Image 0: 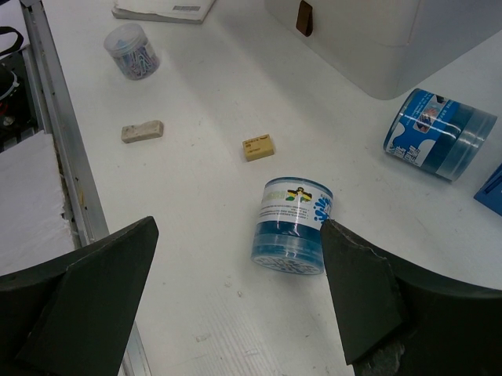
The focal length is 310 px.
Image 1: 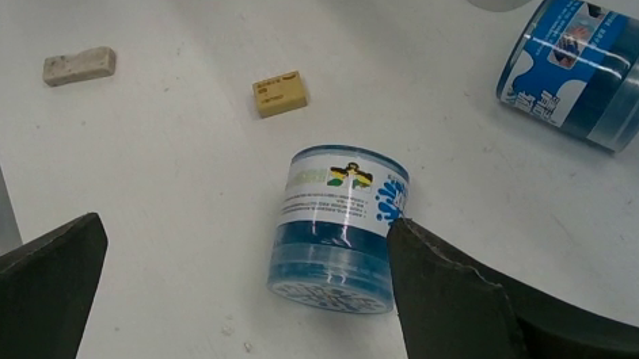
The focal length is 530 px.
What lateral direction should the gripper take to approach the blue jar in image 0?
right
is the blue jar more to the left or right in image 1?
right
